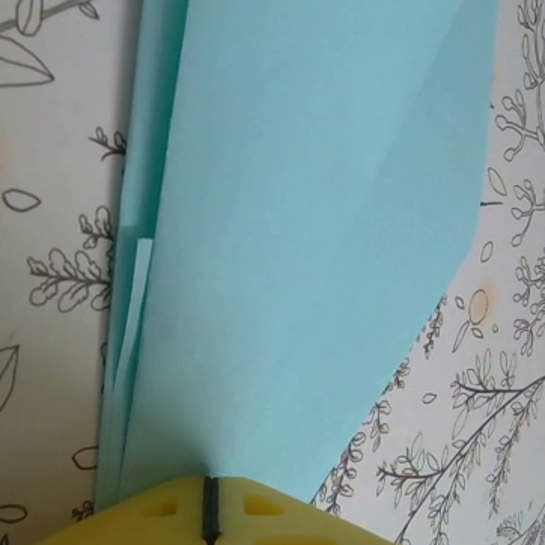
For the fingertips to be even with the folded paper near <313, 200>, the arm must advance 0.03 m.
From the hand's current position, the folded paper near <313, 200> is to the right.
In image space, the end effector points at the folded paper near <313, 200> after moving up.
